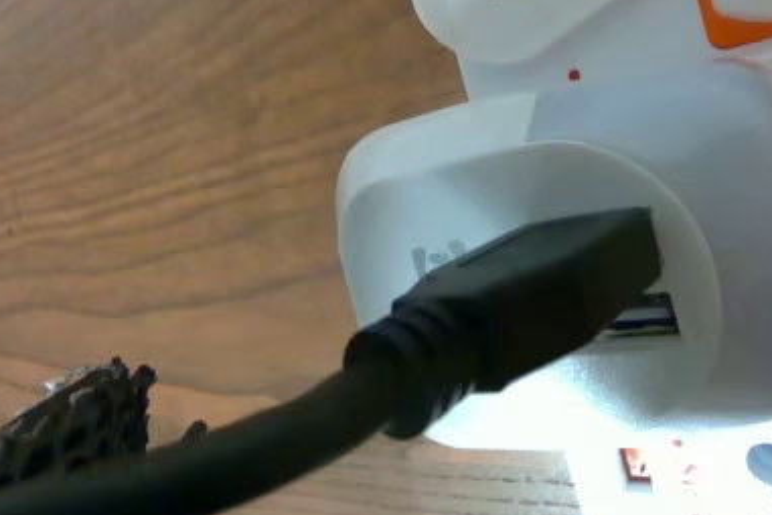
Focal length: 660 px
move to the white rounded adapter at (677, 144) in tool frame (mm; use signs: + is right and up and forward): 26, 43, -5
